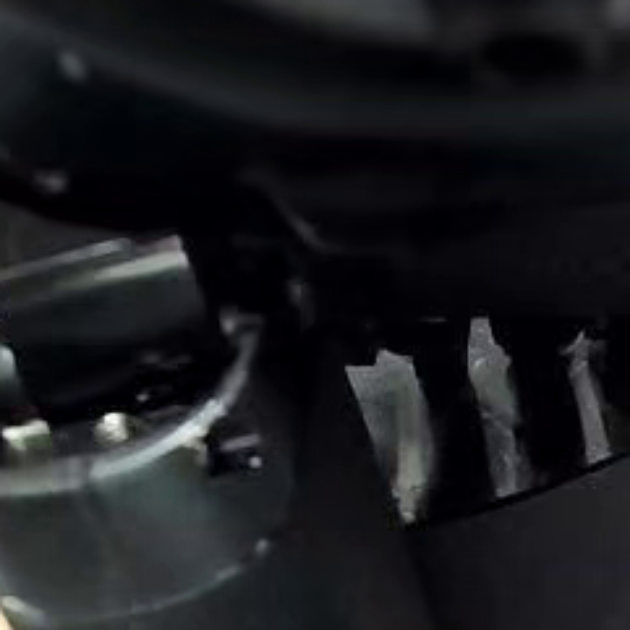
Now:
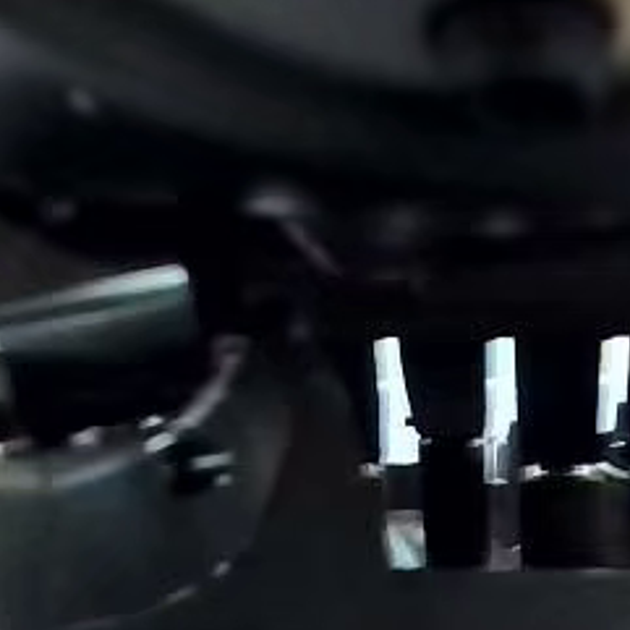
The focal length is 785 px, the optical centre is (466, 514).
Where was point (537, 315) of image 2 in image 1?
on the gripper
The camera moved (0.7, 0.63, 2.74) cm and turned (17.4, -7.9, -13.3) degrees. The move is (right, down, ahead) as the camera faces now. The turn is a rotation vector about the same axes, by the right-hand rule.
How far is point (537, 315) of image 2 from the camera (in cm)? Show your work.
Match in image 1: it moves with the camera, so can't triangulate
Estimated depth ~ 7.5 cm
